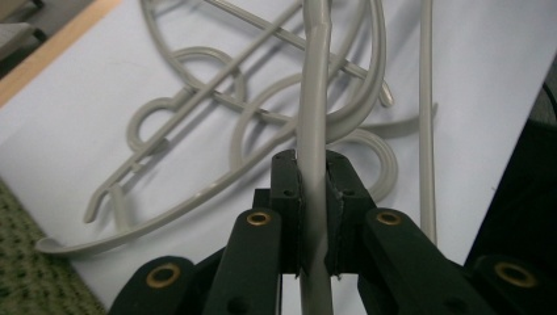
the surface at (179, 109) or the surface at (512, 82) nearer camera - the surface at (512, 82)
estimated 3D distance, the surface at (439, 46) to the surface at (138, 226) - 30.9 centimeters
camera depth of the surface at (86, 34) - 38.4 centimeters
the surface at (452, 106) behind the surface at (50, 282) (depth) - 3.6 centimeters
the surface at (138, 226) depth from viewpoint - 23.1 centimeters
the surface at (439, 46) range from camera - 26.3 centimeters
